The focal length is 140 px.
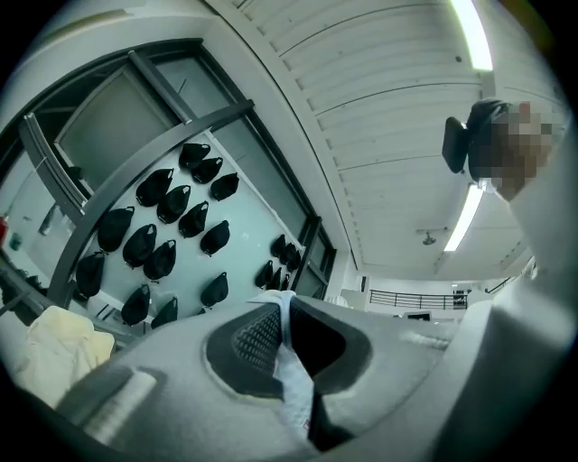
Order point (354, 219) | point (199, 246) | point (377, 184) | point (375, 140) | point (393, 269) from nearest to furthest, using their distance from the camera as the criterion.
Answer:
point (199, 246) → point (375, 140) → point (377, 184) → point (354, 219) → point (393, 269)

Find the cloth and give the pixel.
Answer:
(294, 379)

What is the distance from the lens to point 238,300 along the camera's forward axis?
1031 mm

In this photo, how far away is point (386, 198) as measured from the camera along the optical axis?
5.377 ft

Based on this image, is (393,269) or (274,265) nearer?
(274,265)

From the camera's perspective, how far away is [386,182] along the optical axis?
4.854 ft

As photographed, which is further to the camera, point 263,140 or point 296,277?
point 296,277

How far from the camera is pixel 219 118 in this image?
2.594 ft

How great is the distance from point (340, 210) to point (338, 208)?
60mm

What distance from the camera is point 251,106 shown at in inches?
40.21

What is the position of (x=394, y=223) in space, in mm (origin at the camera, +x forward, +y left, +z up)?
(1912, -1795, 84)

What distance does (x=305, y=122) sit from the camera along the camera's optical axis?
117.8cm

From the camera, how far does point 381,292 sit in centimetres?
652.3

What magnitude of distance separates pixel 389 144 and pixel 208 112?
181.5 cm

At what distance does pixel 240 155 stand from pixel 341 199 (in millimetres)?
1458

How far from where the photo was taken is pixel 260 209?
1.254 m

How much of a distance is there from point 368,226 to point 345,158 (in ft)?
4.333

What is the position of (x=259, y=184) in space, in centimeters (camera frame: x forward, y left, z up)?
(135.2, 26.8, 45.2)
